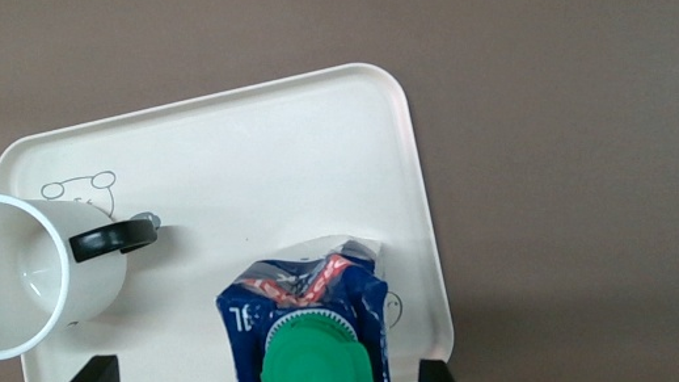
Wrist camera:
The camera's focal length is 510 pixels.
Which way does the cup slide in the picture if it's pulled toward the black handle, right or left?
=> right
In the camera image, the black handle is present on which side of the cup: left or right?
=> right
